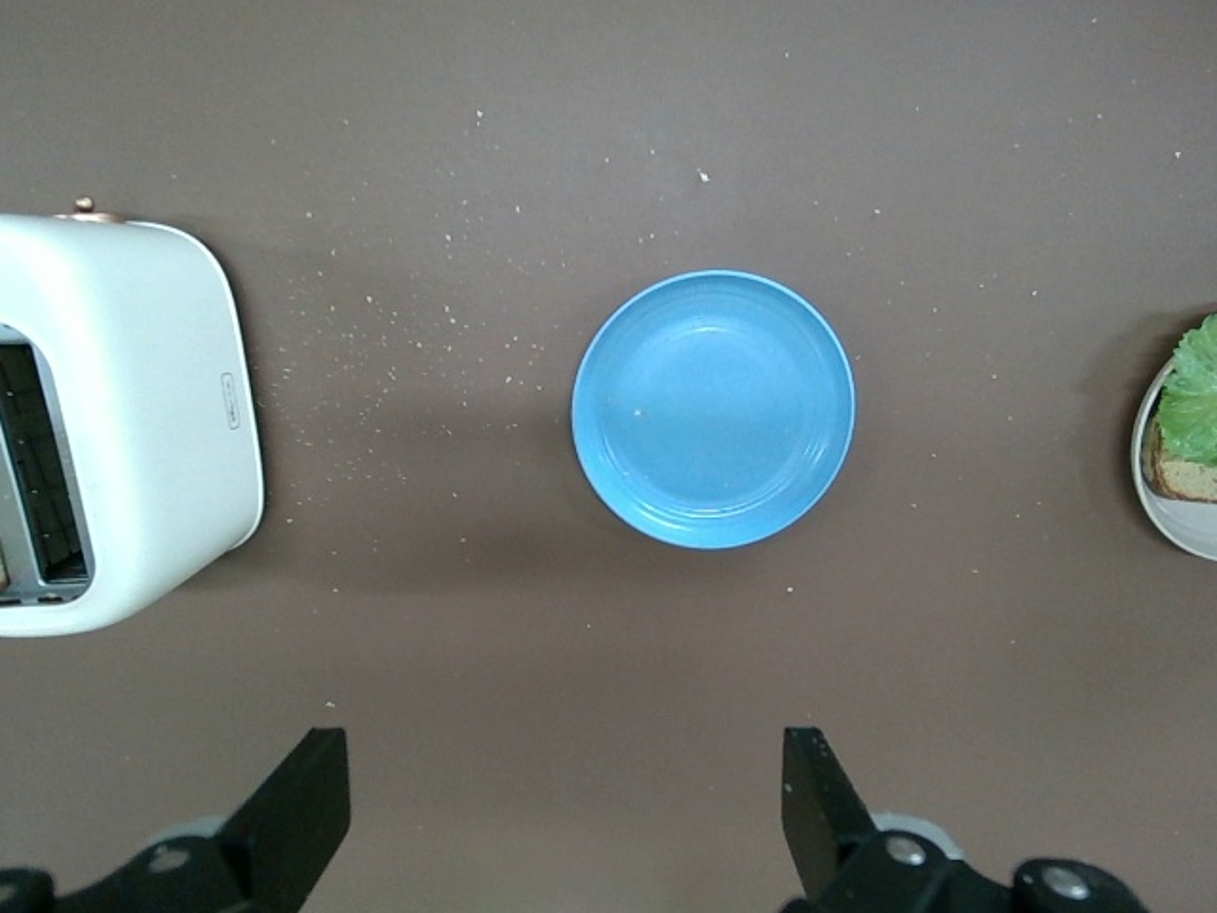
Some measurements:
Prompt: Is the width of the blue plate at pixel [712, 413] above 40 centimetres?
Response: No

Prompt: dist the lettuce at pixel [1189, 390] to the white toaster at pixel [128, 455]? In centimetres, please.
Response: 66.6 centimetres

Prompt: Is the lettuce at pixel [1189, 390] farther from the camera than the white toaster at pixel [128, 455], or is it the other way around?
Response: The lettuce

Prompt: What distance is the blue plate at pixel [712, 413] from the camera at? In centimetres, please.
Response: 53.2 centimetres

